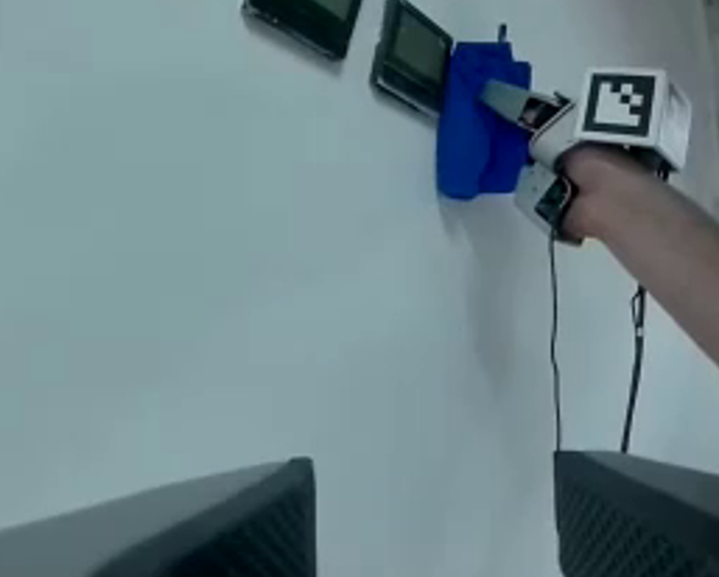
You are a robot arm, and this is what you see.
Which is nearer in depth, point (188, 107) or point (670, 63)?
Point (188, 107).

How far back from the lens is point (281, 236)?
About 30.7 cm.

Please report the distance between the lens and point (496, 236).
About 47.2 cm.

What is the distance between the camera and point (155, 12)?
About 22.2 cm.

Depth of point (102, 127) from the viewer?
About 22.2 cm.

